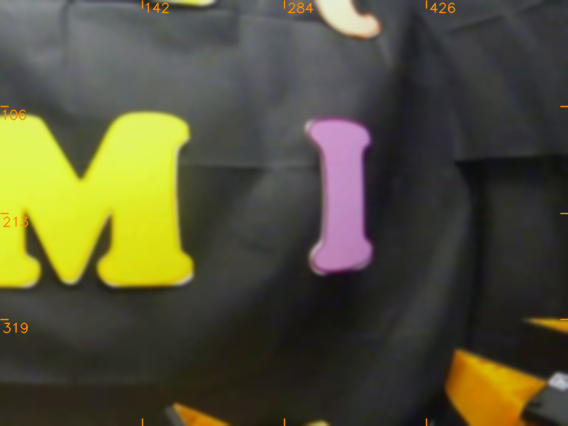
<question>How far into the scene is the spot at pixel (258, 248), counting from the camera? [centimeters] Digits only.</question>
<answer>62.3</answer>
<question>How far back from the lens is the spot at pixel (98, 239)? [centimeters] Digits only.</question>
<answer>50.2</answer>
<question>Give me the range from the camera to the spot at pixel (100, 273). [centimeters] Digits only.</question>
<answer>49.9</answer>
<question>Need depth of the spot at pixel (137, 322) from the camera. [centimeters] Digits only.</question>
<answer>51.9</answer>
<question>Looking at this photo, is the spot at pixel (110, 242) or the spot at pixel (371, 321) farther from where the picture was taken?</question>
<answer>spot at pixel (371, 321)</answer>
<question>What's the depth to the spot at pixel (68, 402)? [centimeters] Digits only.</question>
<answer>45.8</answer>
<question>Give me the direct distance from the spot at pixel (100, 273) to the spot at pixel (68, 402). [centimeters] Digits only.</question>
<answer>22.9</answer>
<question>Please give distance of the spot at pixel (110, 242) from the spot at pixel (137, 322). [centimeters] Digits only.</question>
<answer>13.8</answer>
